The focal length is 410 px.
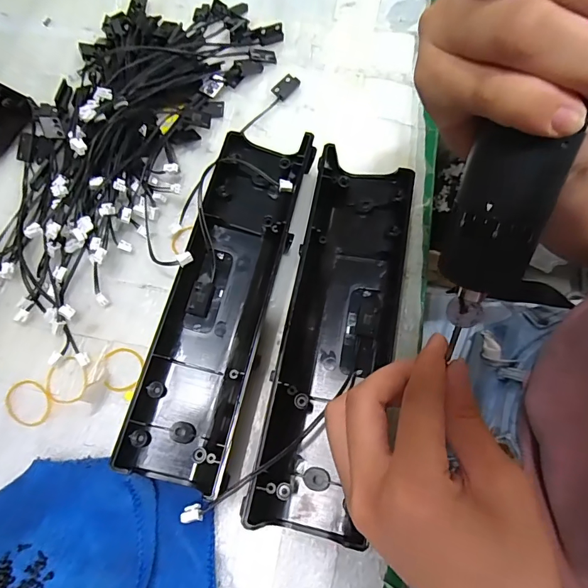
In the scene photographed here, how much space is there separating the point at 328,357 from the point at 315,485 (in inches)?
3.07

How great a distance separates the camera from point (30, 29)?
1.297ft

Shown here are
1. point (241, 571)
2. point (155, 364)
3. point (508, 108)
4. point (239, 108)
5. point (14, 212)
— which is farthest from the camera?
point (239, 108)

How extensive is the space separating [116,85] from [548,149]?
32.2 centimetres

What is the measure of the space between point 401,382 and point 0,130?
1.249 ft

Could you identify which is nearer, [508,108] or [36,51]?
[508,108]

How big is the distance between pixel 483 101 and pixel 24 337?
30.9 centimetres

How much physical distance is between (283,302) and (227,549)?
6.07 inches

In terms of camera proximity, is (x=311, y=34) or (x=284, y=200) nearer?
(x=284, y=200)

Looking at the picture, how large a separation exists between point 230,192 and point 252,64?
13.4cm

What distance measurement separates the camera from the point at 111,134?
30.8 centimetres

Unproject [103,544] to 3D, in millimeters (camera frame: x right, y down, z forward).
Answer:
(-111, 146, 241)

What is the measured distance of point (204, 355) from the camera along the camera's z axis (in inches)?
10.91

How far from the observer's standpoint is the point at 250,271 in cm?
30.2

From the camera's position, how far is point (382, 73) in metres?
0.36

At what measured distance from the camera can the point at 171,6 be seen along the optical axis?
0.39 metres

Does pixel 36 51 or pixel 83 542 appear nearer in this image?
pixel 83 542

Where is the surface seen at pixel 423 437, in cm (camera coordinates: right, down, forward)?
(5.1, 5.7, 16.5)

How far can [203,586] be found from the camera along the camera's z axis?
23.1 cm

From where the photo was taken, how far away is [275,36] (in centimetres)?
37.2

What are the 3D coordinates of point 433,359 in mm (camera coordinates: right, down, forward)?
(66, 31, 195)

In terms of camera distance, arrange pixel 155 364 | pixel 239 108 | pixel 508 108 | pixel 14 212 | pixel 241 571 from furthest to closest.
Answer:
pixel 239 108 > pixel 14 212 > pixel 155 364 > pixel 241 571 > pixel 508 108

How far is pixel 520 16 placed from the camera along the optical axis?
0.12 meters
